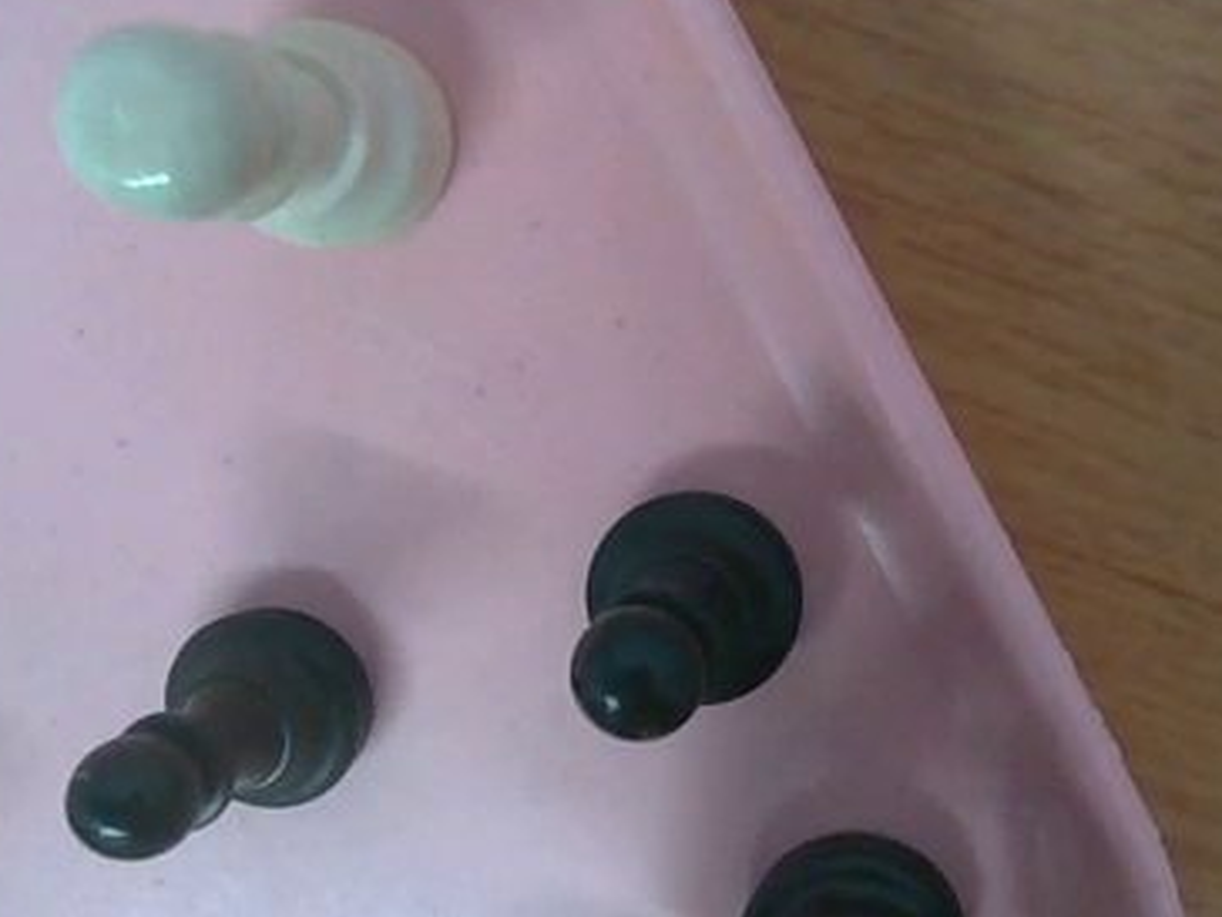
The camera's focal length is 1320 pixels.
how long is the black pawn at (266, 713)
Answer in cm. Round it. Approx. 2 cm
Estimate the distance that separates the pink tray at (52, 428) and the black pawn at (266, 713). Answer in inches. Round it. Approx. 1 in
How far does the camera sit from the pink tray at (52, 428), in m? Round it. Approx. 0.10 m
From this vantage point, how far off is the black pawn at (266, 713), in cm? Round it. Approx. 10 cm
